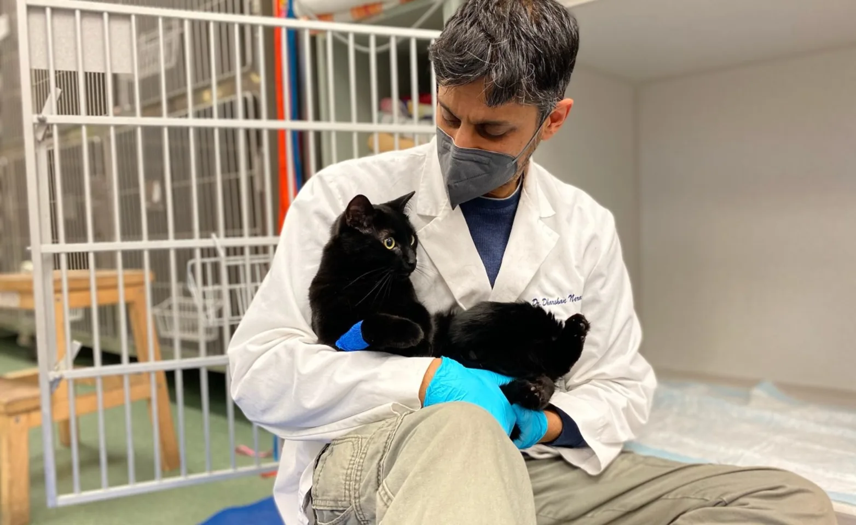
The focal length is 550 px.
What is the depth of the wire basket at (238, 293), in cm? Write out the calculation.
Edges: (186, 267), (268, 267)
True span ~ 20.8 cm
Apparent span = 268 - 186 = 82 px
Distance = focal length * true span / apparent span = 550 * 20.8 / 82 = 139.5 cm
